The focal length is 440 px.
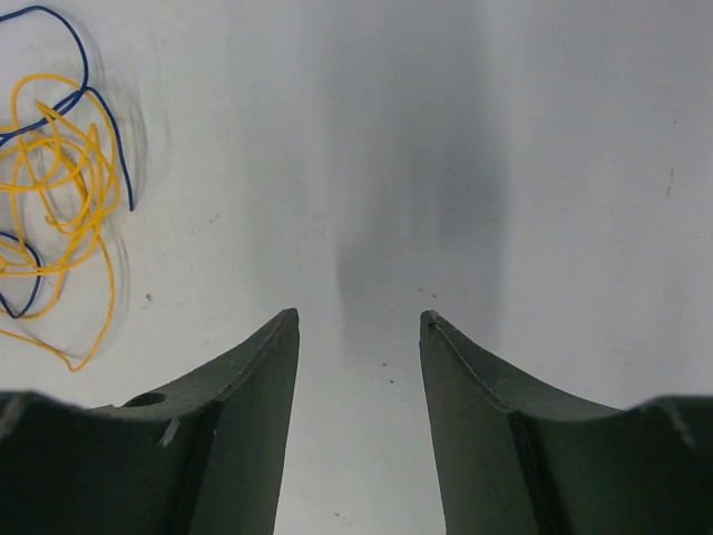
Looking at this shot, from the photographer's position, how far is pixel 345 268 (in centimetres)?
18.4

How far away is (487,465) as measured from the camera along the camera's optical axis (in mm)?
70

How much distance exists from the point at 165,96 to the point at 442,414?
0.18m

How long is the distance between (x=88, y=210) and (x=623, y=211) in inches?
9.33

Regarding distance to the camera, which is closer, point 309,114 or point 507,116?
point 507,116

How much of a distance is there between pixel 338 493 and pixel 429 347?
12.5 cm

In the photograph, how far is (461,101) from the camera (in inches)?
6.12

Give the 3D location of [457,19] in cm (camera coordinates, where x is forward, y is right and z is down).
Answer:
(15.0, 3.3, -8.7)

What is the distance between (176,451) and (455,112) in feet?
0.47

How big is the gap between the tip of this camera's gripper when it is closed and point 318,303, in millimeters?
46

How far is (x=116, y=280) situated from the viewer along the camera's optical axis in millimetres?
225

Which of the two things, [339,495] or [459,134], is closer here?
[459,134]

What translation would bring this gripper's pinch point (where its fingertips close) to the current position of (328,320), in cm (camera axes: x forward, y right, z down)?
(4.3, -1.4, 0.5)

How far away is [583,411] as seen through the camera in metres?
0.07

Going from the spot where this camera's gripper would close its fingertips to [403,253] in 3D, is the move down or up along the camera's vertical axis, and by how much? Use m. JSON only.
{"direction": "up", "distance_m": 0.024}

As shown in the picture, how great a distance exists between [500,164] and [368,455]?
140 mm

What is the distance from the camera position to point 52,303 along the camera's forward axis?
0.797 ft

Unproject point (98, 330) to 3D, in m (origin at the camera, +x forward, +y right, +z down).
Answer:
(0.238, -0.145, 0.033)

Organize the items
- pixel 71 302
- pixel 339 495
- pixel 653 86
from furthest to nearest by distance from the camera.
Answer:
1. pixel 71 302
2. pixel 339 495
3. pixel 653 86

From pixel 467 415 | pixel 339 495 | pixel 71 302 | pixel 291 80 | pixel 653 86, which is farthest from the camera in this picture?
pixel 71 302

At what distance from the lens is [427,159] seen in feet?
0.54

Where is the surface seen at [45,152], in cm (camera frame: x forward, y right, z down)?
(21.9, -16.1, -6.0)

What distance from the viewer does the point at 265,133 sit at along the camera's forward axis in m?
0.18

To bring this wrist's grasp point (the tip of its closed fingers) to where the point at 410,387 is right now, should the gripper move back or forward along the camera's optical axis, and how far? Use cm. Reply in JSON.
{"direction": "forward", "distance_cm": 3.8}

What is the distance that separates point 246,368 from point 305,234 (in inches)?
3.94

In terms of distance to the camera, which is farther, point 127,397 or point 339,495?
point 127,397

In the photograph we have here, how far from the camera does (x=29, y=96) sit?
0.706ft
